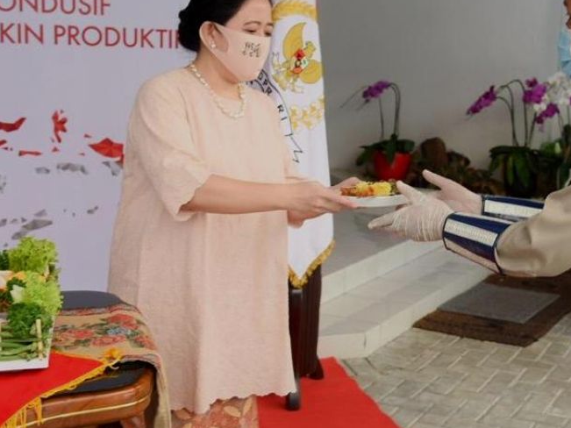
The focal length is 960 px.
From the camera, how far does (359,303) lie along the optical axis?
5.46 metres

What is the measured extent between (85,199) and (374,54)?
5.06 meters

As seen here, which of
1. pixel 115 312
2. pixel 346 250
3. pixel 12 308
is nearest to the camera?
pixel 12 308

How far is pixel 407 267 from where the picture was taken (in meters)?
6.43

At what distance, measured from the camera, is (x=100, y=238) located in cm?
401

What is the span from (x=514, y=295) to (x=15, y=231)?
11.1 feet

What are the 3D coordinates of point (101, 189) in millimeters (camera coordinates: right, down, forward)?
(-756, -103, 3995)

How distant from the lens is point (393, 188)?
2606mm

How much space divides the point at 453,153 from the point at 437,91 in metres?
0.58

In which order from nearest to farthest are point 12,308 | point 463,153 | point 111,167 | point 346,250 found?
point 12,308, point 111,167, point 346,250, point 463,153

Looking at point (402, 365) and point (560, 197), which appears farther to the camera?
point (402, 365)

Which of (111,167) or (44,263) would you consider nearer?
(44,263)

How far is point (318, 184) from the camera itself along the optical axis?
235 centimetres

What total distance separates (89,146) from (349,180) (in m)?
1.65

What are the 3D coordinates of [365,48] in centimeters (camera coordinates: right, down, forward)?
(72, -148, 859)

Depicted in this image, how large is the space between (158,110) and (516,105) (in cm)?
620

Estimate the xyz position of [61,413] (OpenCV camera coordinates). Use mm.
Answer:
(-373, 333, 1619)

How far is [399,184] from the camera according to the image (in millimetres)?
2457

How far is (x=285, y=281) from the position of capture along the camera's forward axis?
2.45 m

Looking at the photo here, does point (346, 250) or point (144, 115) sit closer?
point (144, 115)

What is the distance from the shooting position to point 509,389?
4361mm

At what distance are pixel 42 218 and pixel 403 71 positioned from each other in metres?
5.14

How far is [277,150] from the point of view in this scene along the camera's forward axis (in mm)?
2500
